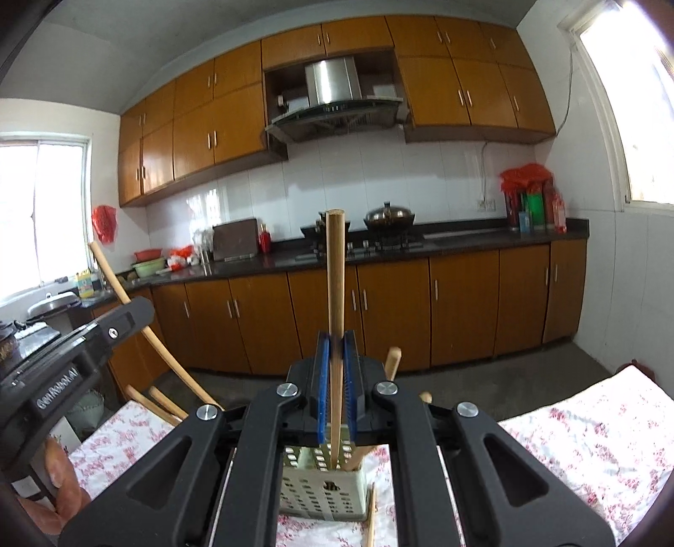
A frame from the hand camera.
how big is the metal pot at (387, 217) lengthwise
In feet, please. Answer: 1 ft
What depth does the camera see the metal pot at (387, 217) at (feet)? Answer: 4 ft
